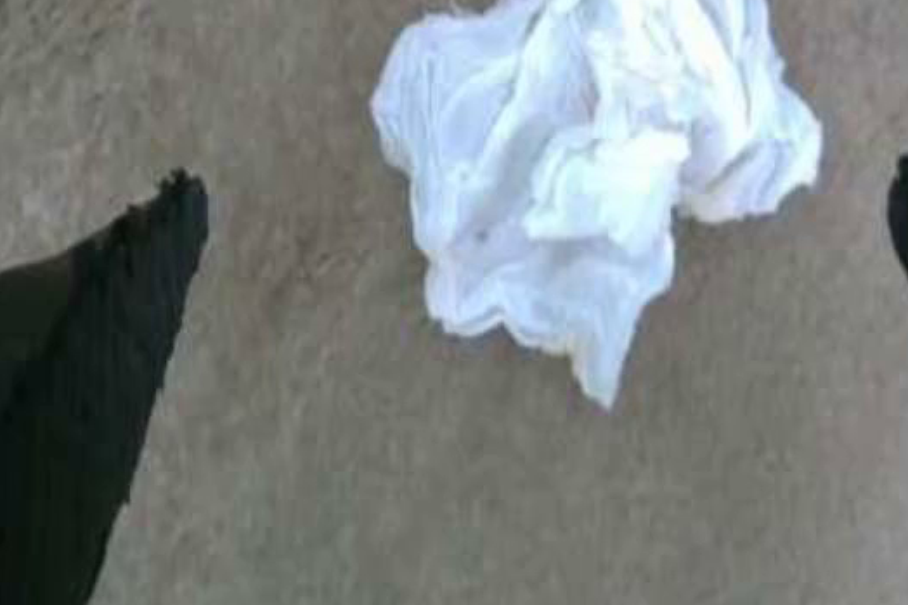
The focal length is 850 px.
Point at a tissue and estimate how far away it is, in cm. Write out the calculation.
Pixel: (598, 106)
Opposite edges: (414, 22), (807, 186)
Size in the image = √((807 - 414)² + (186 - 22)²) = 426 px
Actual size ≈ 9.9 cm
Depth = focal length × actual size / size in the image = 850 × 9.9 / 426 = 19.8 cm
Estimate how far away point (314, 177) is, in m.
0.22
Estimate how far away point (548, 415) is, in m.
0.22
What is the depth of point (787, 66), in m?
0.22
